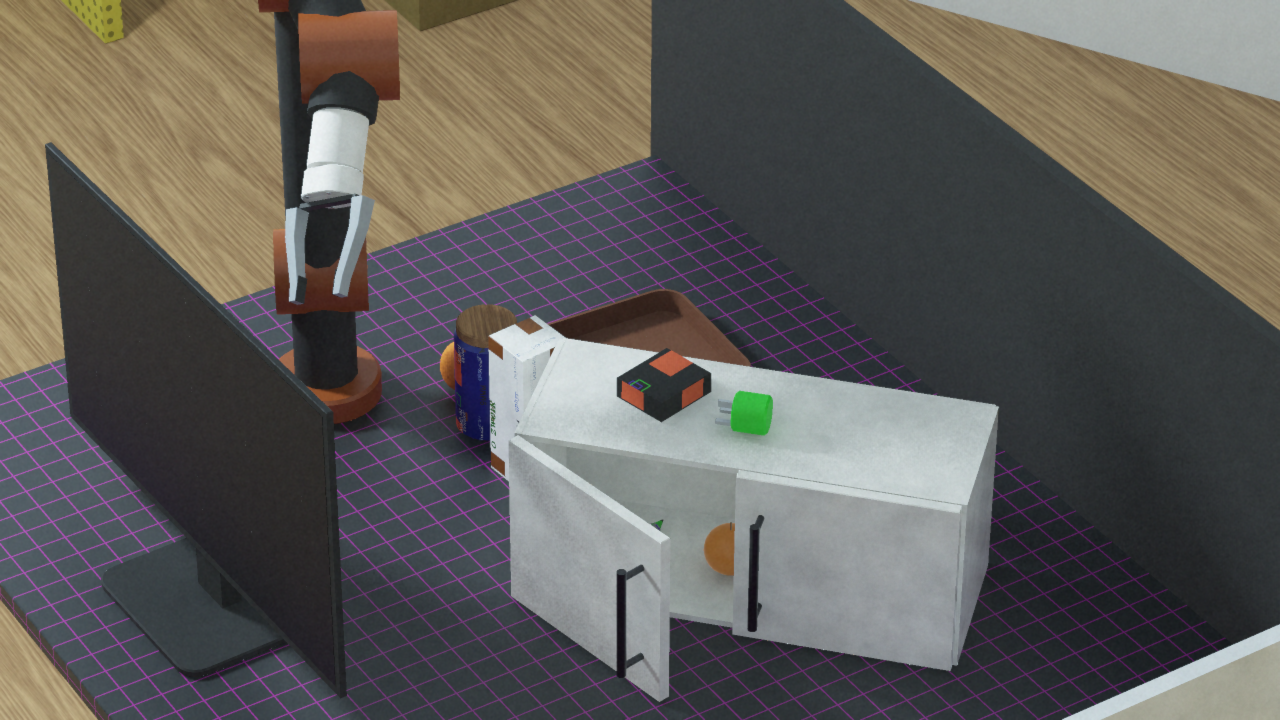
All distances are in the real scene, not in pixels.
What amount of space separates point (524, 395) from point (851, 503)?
0.47 metres

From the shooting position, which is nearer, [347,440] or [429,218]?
[347,440]

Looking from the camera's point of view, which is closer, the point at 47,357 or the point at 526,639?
the point at 526,639

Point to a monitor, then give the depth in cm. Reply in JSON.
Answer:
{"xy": [198, 448], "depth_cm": 453.2}

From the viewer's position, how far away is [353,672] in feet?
15.04

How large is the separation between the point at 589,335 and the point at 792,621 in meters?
0.64

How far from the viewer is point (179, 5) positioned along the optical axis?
24.812 ft

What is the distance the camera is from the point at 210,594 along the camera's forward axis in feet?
15.34

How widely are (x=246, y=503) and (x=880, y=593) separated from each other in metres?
0.70

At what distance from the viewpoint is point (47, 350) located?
21.924 feet

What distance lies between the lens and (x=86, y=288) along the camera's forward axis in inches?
183.33

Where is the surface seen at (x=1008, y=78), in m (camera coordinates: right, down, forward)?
(0.654, -0.500, 7.370)

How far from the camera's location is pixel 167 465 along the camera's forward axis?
462.7cm

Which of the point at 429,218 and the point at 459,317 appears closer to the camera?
the point at 459,317

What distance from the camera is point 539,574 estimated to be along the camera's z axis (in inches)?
182.10

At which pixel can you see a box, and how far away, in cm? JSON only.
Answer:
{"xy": [664, 384], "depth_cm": 460.0}

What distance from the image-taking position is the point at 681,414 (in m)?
4.60

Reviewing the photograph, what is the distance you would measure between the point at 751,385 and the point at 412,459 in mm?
478

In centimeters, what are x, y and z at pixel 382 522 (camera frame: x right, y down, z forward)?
(-29.8, 18.8, 480.4)
